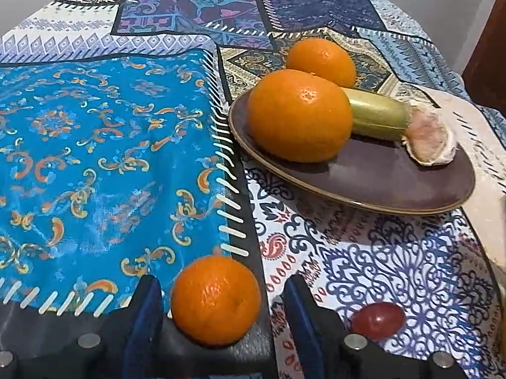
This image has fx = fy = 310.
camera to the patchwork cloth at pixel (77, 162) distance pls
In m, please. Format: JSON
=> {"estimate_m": 0.171}
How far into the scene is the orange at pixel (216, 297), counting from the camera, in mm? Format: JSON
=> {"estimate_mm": 111}
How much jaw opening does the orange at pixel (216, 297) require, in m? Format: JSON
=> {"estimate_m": 0.035}
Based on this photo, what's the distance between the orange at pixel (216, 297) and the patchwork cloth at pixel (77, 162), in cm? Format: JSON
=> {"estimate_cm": 12.1}
